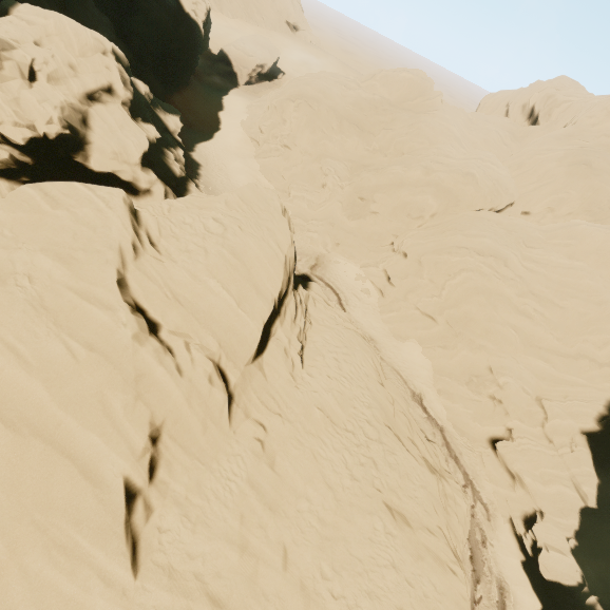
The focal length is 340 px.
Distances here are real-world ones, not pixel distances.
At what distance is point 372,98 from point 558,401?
116ft

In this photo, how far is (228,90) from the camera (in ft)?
176

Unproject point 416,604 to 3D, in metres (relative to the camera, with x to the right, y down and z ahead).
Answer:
(3.60, 9.67, 11.14)

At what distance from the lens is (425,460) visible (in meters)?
16.9

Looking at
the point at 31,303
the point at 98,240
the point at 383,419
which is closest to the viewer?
the point at 31,303

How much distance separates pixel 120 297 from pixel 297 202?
100 ft

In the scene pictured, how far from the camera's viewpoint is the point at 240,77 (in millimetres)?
56370

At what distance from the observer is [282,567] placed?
10000mm

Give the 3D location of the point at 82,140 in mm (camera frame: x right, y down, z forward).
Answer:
(-14278, -10566, 21369)

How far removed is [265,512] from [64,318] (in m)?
8.39

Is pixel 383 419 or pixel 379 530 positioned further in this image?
pixel 383 419

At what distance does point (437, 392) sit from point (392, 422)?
12149mm

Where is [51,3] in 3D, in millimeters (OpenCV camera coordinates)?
(-22456, -26676, 29187)

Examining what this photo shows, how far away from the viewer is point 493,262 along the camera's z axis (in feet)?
87.4

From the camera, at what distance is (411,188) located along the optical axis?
31.9 metres

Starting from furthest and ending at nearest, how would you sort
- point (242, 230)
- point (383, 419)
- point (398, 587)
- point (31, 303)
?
point (383, 419)
point (242, 230)
point (398, 587)
point (31, 303)

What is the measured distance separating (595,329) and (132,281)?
3014cm

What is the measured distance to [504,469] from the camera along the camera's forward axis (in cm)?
2349

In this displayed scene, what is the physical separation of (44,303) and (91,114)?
19.5 m

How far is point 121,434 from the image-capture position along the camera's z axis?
883cm

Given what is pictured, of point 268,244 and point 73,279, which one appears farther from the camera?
point 268,244

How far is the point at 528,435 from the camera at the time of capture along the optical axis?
23.1 m

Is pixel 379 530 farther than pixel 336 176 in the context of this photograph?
No
